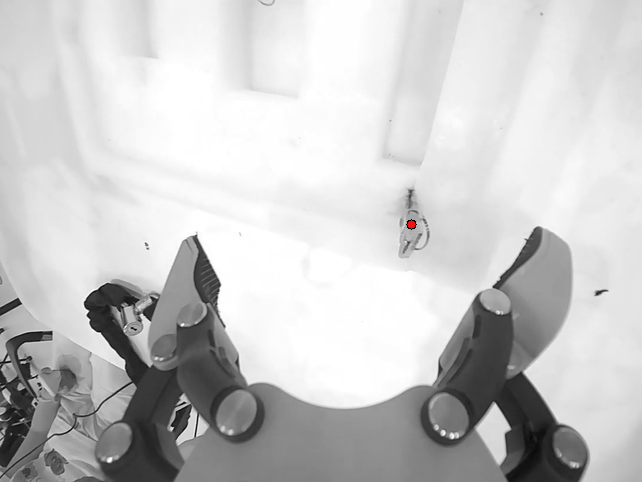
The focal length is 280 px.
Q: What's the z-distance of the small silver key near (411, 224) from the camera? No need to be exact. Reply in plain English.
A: 6 in.
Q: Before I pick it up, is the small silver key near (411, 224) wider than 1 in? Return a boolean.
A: false
